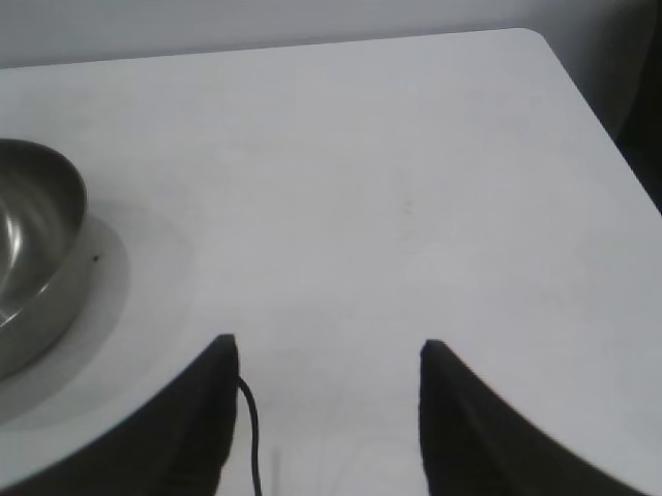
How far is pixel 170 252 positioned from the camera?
18.62 inches

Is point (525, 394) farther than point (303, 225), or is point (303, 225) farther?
point (303, 225)

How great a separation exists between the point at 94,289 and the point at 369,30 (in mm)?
481

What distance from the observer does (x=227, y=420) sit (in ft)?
0.351

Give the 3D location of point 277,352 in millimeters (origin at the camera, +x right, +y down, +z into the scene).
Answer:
(-43, 88, 398)

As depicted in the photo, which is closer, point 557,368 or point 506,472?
point 506,472

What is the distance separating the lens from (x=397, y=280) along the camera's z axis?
43.4 centimetres

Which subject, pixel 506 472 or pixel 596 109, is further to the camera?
pixel 596 109

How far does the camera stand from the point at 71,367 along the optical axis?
1.324ft

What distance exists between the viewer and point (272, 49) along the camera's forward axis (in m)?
0.696

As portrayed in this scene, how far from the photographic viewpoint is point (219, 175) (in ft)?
1.764

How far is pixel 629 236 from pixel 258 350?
32.0 centimetres

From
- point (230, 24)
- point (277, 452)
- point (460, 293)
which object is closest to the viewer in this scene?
point (277, 452)

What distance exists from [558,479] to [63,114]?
68.1 centimetres

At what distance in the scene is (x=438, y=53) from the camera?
0.659m

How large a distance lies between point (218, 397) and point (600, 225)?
43.8cm

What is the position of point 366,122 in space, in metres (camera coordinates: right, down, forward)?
(0.035, -0.124, 0.577)

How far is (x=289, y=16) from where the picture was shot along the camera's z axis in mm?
693

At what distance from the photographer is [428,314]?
411mm

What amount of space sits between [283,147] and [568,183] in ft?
0.922

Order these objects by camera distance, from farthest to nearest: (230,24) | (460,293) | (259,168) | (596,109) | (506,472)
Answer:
(596,109)
(230,24)
(259,168)
(460,293)
(506,472)

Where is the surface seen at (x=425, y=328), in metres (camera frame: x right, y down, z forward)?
(0.069, 0.070, 0.403)

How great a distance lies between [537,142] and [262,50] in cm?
36.9
